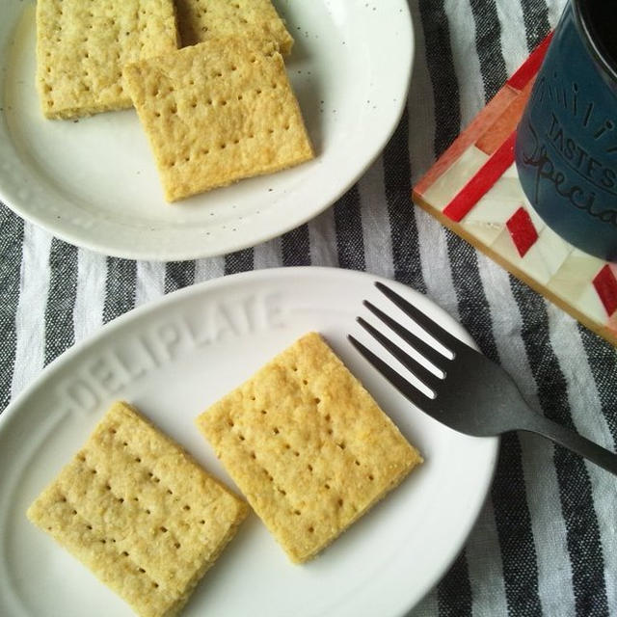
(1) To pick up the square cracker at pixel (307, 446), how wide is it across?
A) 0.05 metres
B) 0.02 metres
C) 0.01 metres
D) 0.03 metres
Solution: A) 0.05 metres
